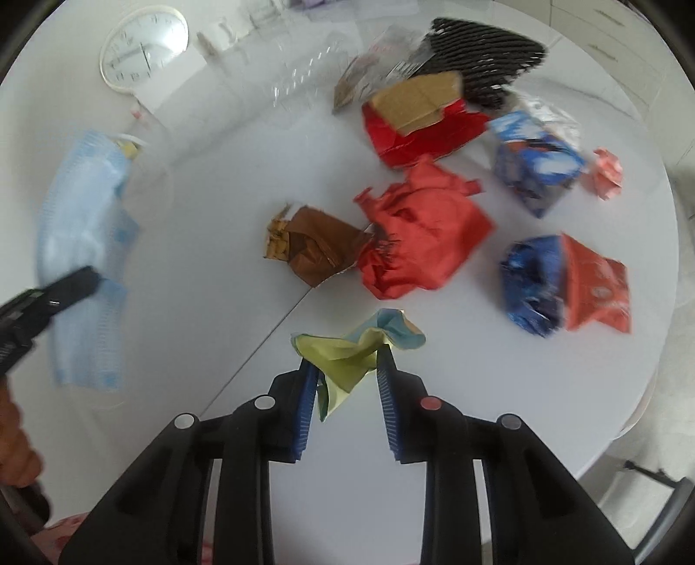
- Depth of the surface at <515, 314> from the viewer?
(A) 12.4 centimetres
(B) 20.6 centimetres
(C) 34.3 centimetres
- (A)
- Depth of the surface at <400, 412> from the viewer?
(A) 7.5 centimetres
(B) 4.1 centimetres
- (A)
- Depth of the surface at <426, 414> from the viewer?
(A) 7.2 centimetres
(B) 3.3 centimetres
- (A)
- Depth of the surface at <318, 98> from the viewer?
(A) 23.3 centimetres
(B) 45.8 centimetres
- (A)
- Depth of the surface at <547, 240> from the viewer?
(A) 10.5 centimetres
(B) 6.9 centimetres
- (A)
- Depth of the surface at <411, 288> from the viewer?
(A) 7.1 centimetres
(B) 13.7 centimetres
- (B)
